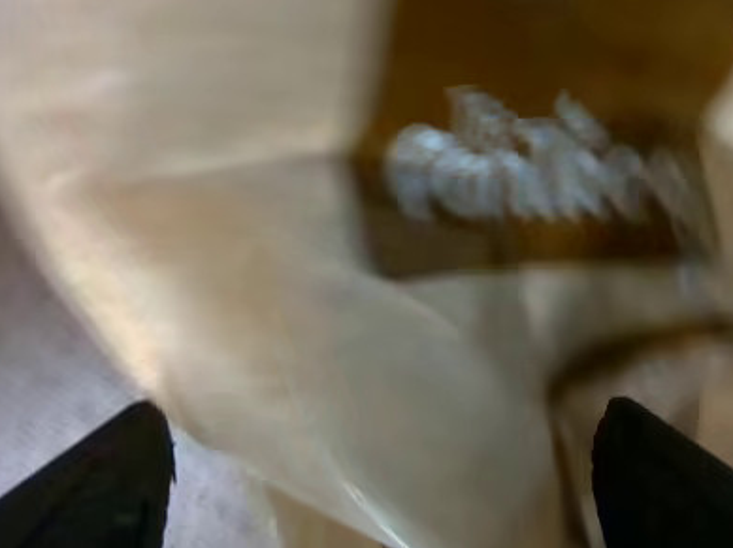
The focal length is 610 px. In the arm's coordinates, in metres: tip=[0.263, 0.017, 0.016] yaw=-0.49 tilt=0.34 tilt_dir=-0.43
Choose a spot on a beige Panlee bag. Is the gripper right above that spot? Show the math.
Beige Panlee bag: at (294, 112)
Spot straight below the gripper: (340, 318)
Offset right in the picture ≈ -0.007 m
Offset up in the picture ≈ 0.043 m
Picture right, in the arm's axes = (cos(yaw), sin(yaw)) = (cos(-0.49), sin(-0.49)) = (0.882, -0.471)
Picture up, in the arm's axes = (-sin(yaw), cos(yaw)) = (0.471, 0.882)
Move = offset right · picture right + offset up · picture up = -0.007 · (0.882, -0.471) + 0.043 · (0.471, 0.882) = (0.014, 0.041) m
Goal = tip + move = (0.263, 0.017) + (0.014, 0.041) = (0.277, 0.058) m
Length of the move = √(0.014² + 0.041²) = 0.043 m
Lined up (within 0.02 m)? 0.043 ≥ 0.02, so no
